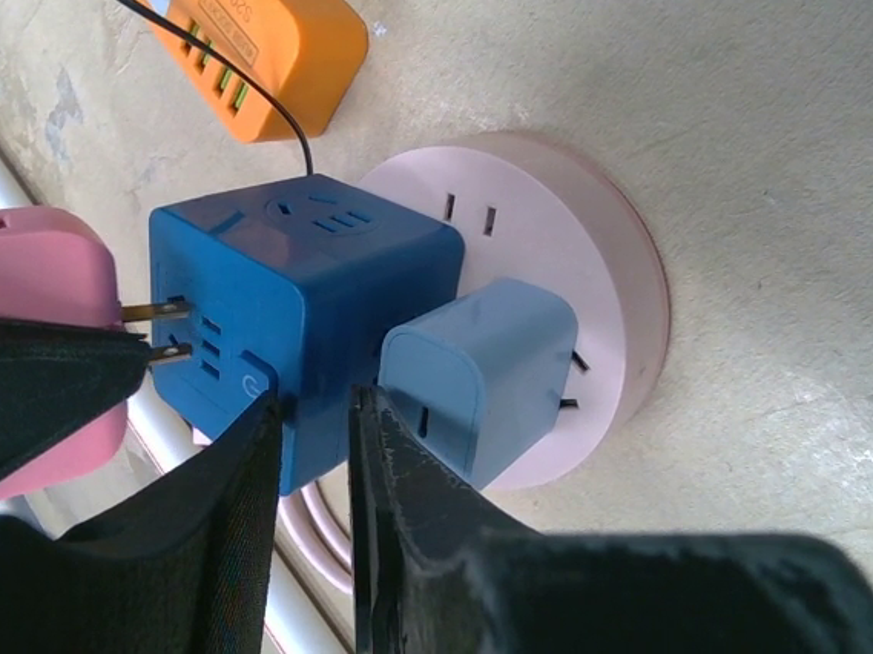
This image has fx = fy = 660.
- side-to-side offset of the orange plastic power strip from fingertips
(in cm)
= 2 left
- Forward gap along the approach axis between gripper tips and the orange plastic power strip, in cm? Digits only.
= 12
